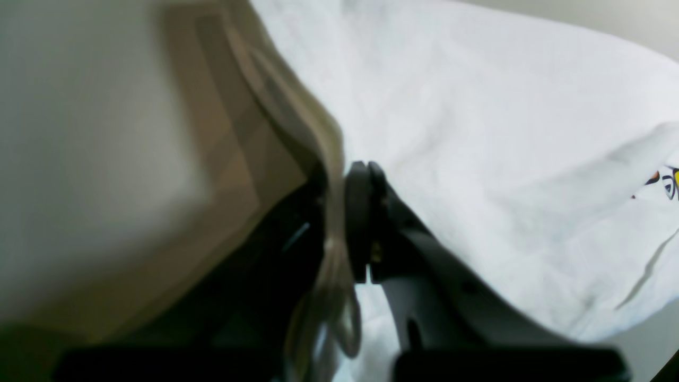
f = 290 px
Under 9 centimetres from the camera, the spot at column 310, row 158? no
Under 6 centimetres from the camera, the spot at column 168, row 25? no
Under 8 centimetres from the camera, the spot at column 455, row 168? no
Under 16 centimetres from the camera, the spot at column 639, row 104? no
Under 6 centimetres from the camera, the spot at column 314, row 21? no
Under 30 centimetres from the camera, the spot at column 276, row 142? yes
